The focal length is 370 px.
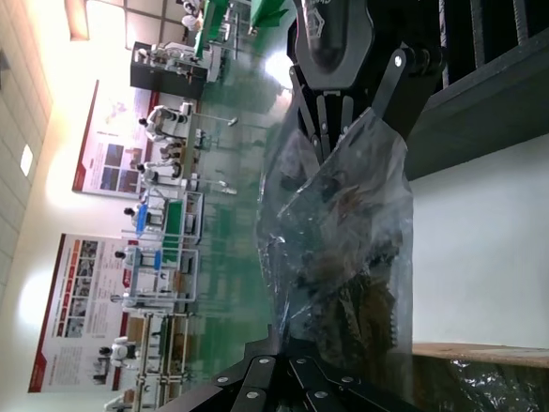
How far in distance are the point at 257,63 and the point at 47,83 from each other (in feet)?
16.387

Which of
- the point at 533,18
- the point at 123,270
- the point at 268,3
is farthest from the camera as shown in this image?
the point at 123,270

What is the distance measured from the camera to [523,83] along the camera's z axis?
0.306m

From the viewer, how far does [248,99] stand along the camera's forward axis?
500.1 centimetres

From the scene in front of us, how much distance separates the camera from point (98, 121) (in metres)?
7.893

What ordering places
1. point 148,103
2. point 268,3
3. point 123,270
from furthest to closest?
point 148,103 > point 123,270 > point 268,3

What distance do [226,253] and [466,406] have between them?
15.413 feet

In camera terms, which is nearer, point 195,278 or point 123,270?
point 195,278

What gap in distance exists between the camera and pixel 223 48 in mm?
5845

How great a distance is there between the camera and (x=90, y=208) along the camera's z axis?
7384 mm

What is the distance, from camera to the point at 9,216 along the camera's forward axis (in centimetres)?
630.4

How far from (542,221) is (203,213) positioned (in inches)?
272.57

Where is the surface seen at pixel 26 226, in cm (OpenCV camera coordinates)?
(-477.8, 39.9, 691.2)

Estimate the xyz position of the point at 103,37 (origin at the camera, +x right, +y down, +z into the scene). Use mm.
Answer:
(-3948, -3906, 8282)

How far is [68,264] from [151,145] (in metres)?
3.006

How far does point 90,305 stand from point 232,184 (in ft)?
13.364

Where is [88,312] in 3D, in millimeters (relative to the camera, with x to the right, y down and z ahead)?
(-3545, 2023, 6908)

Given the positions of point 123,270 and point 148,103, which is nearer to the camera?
point 123,270

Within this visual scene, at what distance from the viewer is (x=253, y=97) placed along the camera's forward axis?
4.749 meters

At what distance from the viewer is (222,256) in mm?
5158

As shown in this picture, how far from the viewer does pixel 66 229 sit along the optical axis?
7.134 meters

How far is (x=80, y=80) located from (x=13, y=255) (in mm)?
4013

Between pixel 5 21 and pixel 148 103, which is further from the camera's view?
pixel 148 103
